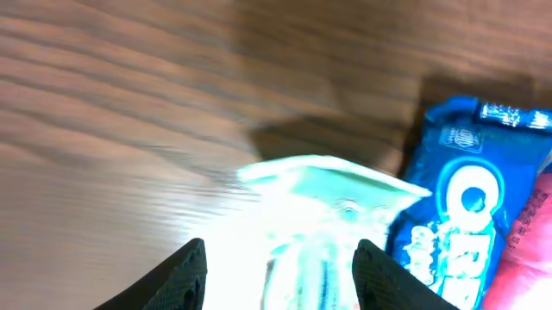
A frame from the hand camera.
Of the blue Oreo pack or the mint-green packet seen at (334, 202), which would a right-moving sweep hit last? the blue Oreo pack
Is 'go right' good advice for getting the gripper to the blue Oreo pack, judging by the camera view? yes
Measuring distance in pixels from the image's bottom edge, which of the mint-green packet seen at (334, 202) or the blue Oreo pack is farther? the blue Oreo pack
